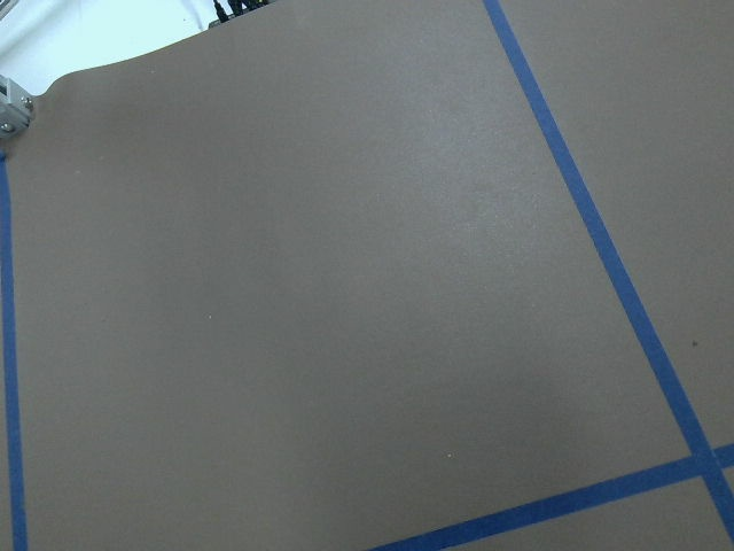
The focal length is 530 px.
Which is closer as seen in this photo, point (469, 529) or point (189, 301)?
point (469, 529)

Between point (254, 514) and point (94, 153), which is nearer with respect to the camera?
point (254, 514)

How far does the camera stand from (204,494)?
0.32 metres

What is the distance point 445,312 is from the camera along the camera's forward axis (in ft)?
1.05

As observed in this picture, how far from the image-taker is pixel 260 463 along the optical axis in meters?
0.31

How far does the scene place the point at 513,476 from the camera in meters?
0.28

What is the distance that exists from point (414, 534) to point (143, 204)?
288 millimetres

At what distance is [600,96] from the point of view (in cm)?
34.1

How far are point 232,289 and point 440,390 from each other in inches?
5.98

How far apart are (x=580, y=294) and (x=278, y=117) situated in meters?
0.24

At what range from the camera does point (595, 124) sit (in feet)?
1.10

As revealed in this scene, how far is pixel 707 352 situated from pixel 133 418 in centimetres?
34.1

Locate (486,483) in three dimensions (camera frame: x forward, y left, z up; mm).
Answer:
(286, -65, -114)

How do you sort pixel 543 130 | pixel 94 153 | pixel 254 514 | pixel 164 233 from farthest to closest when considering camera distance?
pixel 94 153, pixel 164 233, pixel 543 130, pixel 254 514

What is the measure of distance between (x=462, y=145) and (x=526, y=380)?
157 mm

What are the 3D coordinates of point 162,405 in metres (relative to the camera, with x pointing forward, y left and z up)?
(0.338, 0.131, -0.085)

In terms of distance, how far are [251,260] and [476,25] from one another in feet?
0.75

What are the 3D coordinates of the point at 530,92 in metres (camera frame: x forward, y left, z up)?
(0.352, -0.109, 0.121)

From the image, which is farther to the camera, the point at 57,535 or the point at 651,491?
the point at 57,535

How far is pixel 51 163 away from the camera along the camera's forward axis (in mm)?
418

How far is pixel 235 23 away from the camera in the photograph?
42.4cm

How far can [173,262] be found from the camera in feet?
1.21

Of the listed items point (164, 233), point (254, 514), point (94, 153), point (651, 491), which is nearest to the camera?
point (651, 491)
